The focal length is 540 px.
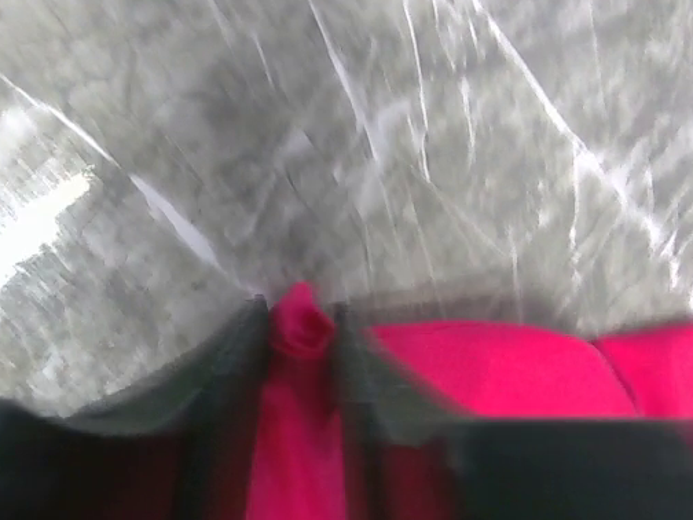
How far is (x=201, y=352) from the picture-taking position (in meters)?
0.103

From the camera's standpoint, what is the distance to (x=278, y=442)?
151 millimetres

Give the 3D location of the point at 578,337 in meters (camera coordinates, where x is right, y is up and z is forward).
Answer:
(0.085, -0.029, 0.202)

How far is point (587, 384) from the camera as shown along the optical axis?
17.6 centimetres

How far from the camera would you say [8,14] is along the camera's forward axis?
0.397ft

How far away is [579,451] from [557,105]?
16.6cm

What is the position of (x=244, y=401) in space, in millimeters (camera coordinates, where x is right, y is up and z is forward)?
(-21, -29, 111)

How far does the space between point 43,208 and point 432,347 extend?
11.5cm

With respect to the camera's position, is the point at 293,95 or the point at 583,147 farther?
the point at 583,147

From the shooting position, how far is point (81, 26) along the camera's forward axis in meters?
0.127

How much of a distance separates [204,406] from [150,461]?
0.025m

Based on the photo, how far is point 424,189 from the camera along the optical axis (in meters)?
0.168

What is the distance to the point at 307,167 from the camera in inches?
6.05

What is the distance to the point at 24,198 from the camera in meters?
0.131

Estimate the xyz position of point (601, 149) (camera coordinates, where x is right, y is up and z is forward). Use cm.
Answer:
(8.7, 3.8, 18.7)

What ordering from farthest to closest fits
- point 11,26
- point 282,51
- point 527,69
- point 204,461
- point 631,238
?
point 631,238
point 527,69
point 282,51
point 11,26
point 204,461

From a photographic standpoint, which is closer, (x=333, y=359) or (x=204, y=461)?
(x=204, y=461)

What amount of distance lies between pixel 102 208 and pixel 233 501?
0.081 m

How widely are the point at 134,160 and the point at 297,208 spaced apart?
4.6 cm

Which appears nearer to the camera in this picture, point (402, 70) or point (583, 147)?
point (402, 70)

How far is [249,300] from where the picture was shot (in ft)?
0.515

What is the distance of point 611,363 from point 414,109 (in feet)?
0.385

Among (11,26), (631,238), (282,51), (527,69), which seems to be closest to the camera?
(11,26)
